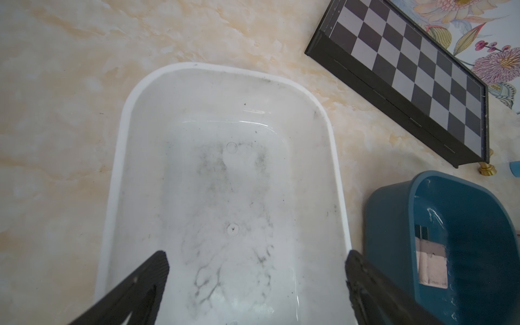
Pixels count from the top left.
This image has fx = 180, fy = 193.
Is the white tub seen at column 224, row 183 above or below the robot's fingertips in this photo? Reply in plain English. In the photo, the white tub seen at column 224, row 183 is above the robot's fingertips.
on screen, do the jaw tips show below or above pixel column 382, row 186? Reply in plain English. The jaw tips appear below pixel column 382, row 186 in the photo.
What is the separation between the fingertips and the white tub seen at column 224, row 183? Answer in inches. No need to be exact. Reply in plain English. Around 4 inches to the white tub seen at column 224, row 183.
